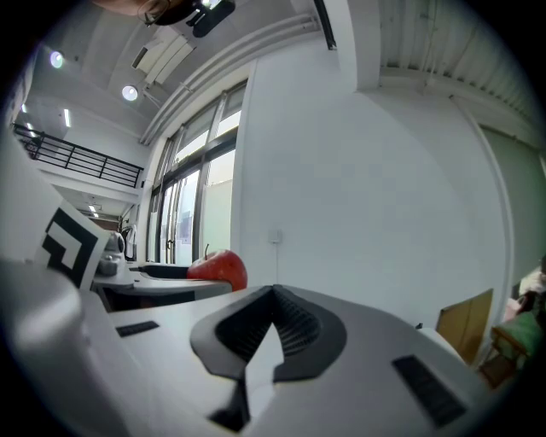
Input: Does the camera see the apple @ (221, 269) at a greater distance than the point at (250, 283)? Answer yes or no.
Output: no
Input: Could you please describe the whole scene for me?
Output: This is a wide, fisheye view of a bright indoor space with white walls, tall windows and a railing on an upper level. A dark gripper is in the foreground, with a red apple just beyond it. Ceiling lights and pipes are visible overhead, and some items sit by the wall on the right.
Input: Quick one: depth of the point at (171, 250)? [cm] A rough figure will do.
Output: 185 centimetres
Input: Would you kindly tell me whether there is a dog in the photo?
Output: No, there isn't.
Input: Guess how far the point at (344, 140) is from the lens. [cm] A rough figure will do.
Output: 71 centimetres
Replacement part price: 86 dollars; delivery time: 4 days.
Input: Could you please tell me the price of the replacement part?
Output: The replacement part costs 86 dollars.
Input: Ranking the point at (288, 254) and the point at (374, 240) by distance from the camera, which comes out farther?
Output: the point at (288, 254)
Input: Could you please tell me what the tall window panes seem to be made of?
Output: Glass, it seems.
